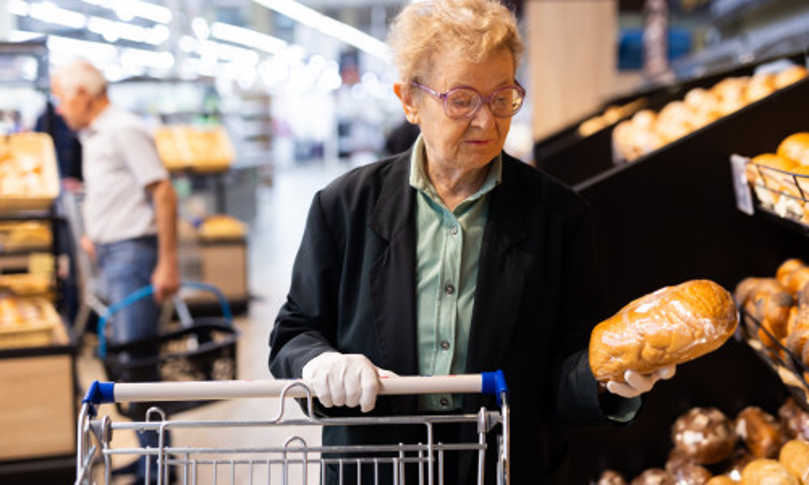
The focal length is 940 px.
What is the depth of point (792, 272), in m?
2.322
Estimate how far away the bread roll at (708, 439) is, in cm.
239.5
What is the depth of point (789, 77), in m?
3.146
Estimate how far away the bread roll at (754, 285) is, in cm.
232.8
